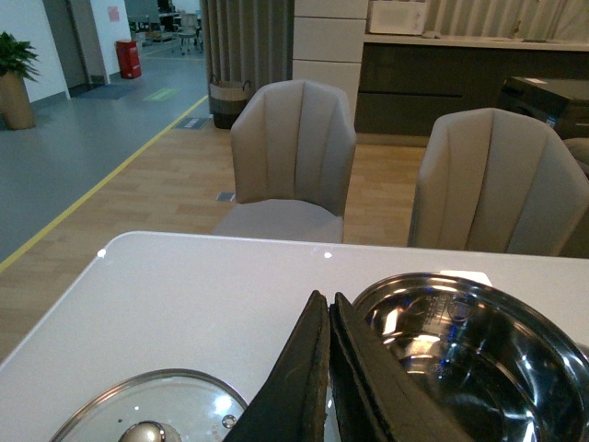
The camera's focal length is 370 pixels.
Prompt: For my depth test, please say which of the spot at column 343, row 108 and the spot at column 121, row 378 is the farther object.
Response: the spot at column 343, row 108

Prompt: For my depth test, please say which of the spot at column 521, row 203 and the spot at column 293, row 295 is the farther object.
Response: the spot at column 521, row 203

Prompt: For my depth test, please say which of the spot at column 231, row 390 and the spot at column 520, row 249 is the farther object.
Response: the spot at column 520, row 249

